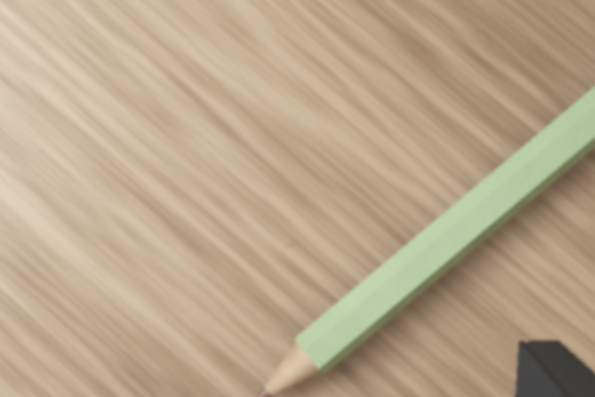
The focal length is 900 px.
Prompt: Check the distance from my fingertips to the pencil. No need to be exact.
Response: 4 inches.

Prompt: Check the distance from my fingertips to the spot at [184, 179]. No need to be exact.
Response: 3 inches.

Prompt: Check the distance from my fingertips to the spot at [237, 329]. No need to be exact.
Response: 3 inches.

